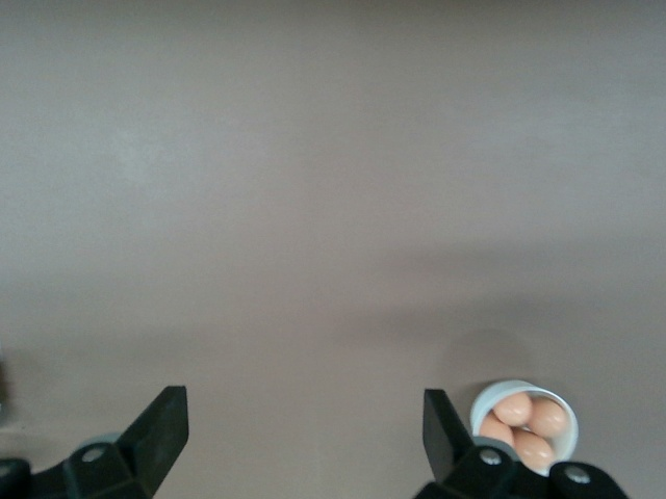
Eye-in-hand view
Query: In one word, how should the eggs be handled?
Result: Gently
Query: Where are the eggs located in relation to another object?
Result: The eggs are in the white bowl.
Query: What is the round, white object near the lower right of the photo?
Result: A white bowl
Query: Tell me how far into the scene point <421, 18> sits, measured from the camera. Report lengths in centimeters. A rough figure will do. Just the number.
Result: 44
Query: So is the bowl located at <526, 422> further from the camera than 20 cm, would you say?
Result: Yes
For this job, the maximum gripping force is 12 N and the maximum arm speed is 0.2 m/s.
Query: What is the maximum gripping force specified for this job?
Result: The maximum gripping force is 12 N.
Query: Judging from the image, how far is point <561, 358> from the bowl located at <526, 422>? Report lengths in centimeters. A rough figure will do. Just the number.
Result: 9
